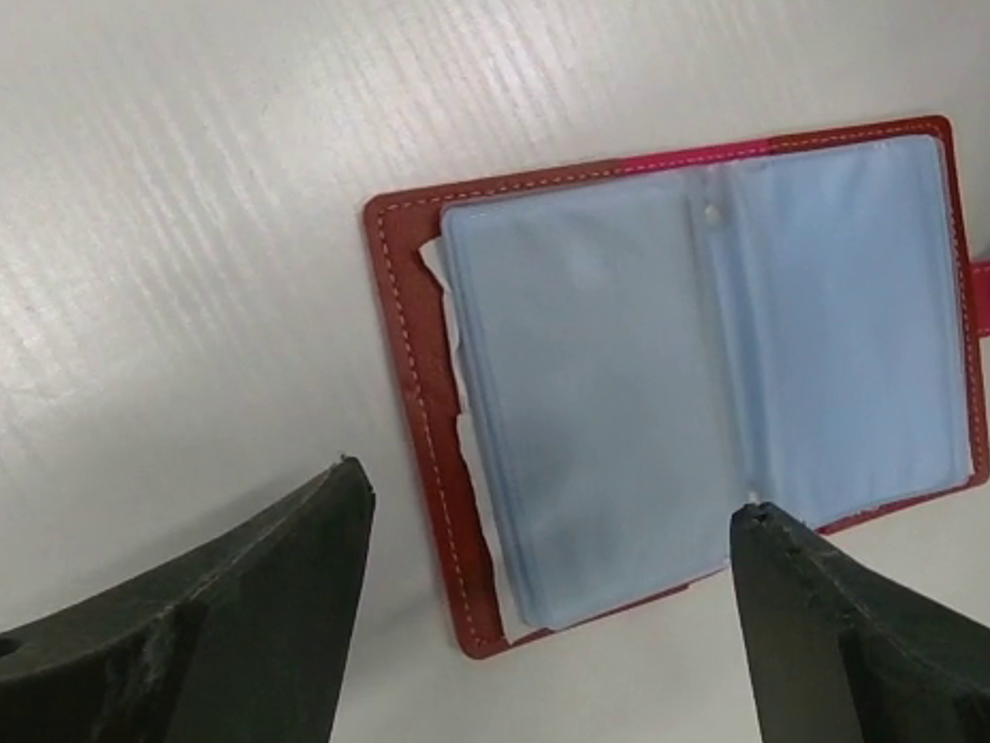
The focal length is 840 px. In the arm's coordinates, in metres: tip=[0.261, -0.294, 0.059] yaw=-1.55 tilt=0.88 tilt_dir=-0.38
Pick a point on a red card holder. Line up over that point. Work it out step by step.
Red card holder: at (400, 220)
Spot straight below the gripper: (482, 490)
Gap right in the image ≈ -0.016 m
Gap up in the image ≈ 0.057 m
Image right, in the arm's axes = (cos(yaw), sin(yaw)) = (cos(-1.55), sin(-1.55)) = (0.021, -1.000)
Image up, in the arm's axes = (-sin(yaw), cos(yaw)) = (1.000, 0.021)
Move = gap right * image right + gap up * image up = -0.016 * (0.021, -1.000) + 0.057 * (1.000, 0.021) = (0.057, 0.017) m
Goal = tip + move = (0.261, -0.294) + (0.057, 0.017) = (0.318, -0.277) m
Length of the move = sqrt(0.057^2 + 0.017^2) = 0.059 m
Lined up before moving (within 0.02 m)? 0.059 >= 0.02, so no
